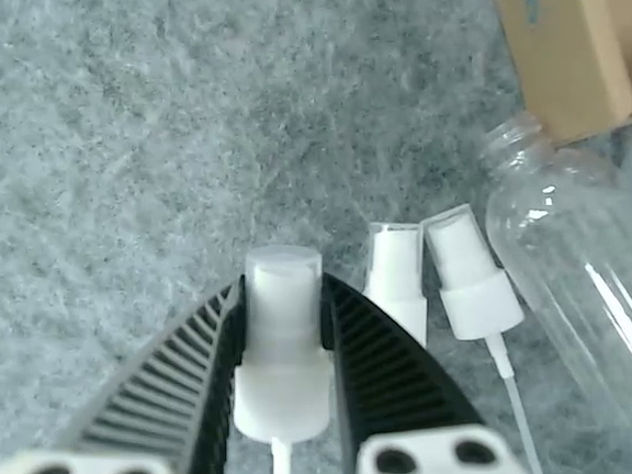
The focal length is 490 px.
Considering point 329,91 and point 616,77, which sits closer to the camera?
point 616,77

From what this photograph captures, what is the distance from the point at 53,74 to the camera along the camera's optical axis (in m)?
0.18

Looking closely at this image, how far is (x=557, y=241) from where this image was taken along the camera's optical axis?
16.0 centimetres

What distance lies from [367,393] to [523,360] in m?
0.09

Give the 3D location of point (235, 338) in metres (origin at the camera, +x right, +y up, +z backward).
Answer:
(-0.019, -0.024, -0.117)

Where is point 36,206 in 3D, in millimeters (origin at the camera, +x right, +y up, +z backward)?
(-101, 11, -179)

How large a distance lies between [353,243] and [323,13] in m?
0.08

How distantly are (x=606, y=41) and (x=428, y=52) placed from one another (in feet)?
0.19

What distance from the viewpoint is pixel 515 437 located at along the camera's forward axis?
6.54 inches

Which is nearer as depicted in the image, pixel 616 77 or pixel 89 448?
pixel 89 448

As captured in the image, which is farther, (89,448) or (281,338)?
(281,338)

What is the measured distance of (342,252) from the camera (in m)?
0.17

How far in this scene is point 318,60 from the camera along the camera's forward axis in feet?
0.55

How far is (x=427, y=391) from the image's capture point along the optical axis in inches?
3.60

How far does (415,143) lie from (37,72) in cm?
13.6

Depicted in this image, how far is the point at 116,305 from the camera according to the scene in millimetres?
177

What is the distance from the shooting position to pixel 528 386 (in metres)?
0.17

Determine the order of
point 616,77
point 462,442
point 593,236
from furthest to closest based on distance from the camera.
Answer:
1. point 593,236
2. point 616,77
3. point 462,442

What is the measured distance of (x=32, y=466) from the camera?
0.07 metres

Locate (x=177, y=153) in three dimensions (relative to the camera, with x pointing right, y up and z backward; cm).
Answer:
(-4.9, 2.9, -17.3)

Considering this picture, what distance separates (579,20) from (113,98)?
145 mm

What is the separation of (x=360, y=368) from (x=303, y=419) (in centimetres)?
3.7

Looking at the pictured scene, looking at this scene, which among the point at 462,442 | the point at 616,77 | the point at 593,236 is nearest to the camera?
the point at 462,442
